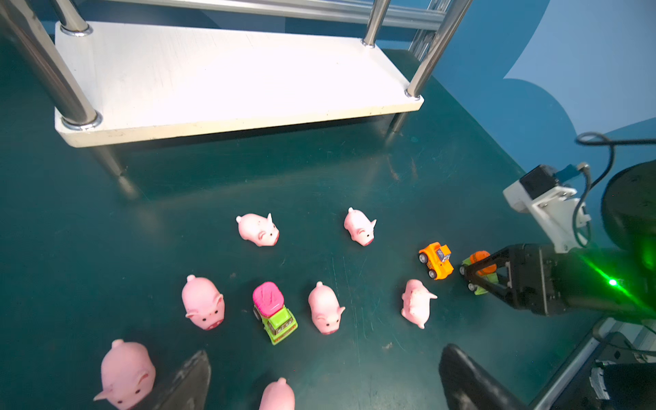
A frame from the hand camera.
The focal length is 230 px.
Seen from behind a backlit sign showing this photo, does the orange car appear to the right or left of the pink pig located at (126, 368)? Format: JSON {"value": "left"}
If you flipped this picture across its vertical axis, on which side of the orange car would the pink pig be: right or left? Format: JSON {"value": "right"}
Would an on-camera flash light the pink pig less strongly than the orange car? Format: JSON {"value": "no"}
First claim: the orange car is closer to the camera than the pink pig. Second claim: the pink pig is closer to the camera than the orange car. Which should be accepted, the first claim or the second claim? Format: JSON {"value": "the second claim"}
